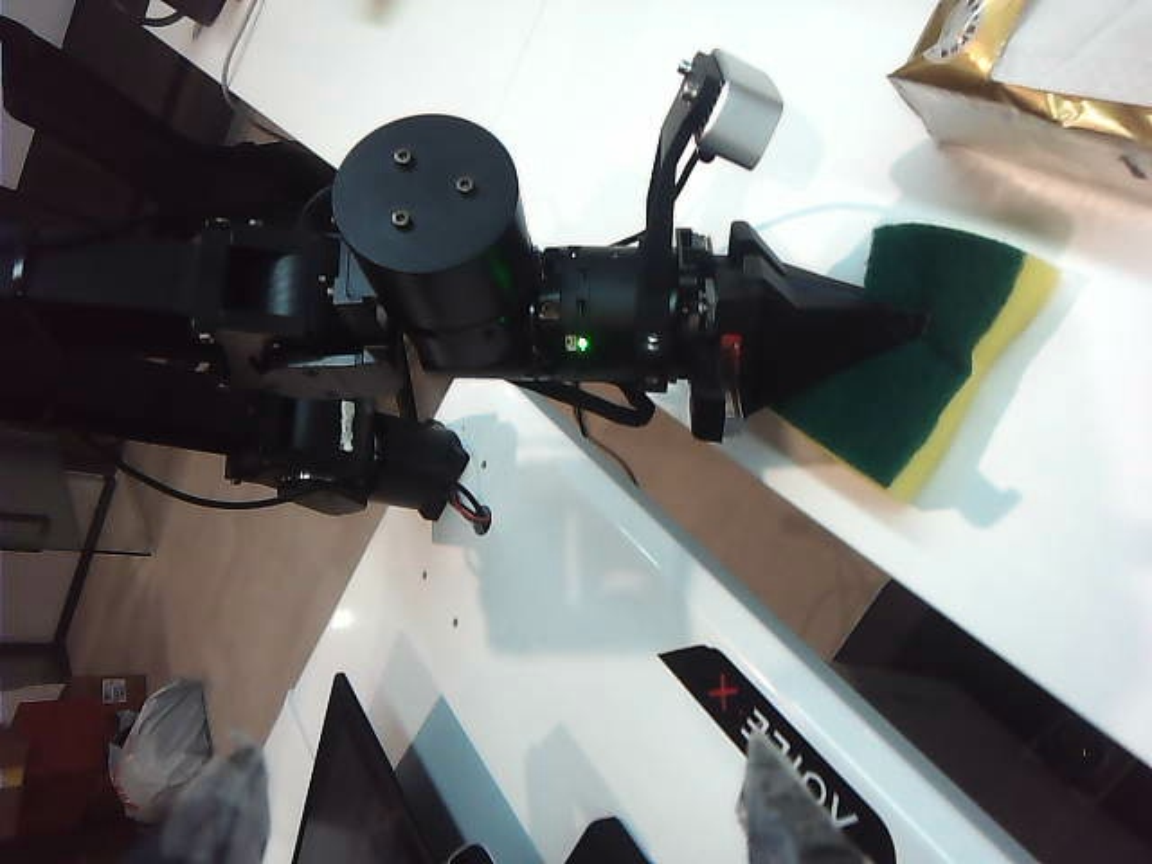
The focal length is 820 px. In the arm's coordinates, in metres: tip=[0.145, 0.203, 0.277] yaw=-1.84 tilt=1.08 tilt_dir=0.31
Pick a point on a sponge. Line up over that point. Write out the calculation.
Sponge: at (886, 414)
Where the gripper would land: (1128, 704)
Gap right in the image ≈ -0.060 m
Gap up in the image ≈ 0.104 m
Image right, in the arm's axes = (cos(yaw), sin(yaw)) = (cos(-1.84), sin(-1.84)) = (-0.266, -0.964)
Image up, in the arm's axes = (-sin(yaw), cos(yaw)) = (0.964, -0.266)
Move = gap right · image right + gap up · image up = -0.060 · (-0.266, -0.964) + 0.104 · (0.964, -0.266) = (0.116, 0.030) m
Goal = tip + move = (0.145, 0.203) + (0.116, 0.030) = (0.261, 0.233) m
Distance to move = √(0.116² + 0.030²) = 0.120 m
Lined up before moving (within 0.02 m)? 0.120 ≥ 0.02, so no
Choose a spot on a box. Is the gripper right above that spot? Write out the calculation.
Box: at (1030, 81)
Where the gripper would land: (1128, 704)
Gap right in the image ≈ 0.014 m (as if seen from straight overhead; perspective puts the point's pixel left of the landing spot)
Gap up in the image ≈ 0.194 m
Image right, in the arm's axes = (cos(yaw), sin(yaw)) = (cos(-1.84), sin(-1.84)) = (-0.266, -0.964)
Image up, in the arm's axes = (-sin(yaw), cos(yaw)) = (0.964, -0.266)
Move = gap right · image right + gap up · image up = 0.014 · (-0.266, -0.964) + 0.194 · (0.964, -0.266) = (0.183, -0.065) m
Goal = tip + move = (0.145, 0.203) + (0.183, -0.065) = (0.328, 0.138) m
Distance to move = √(0.183² + (-0.065)²) = 0.194 m
Lined up (within 0.02 m)? 0.194 ≥ 0.02, so no
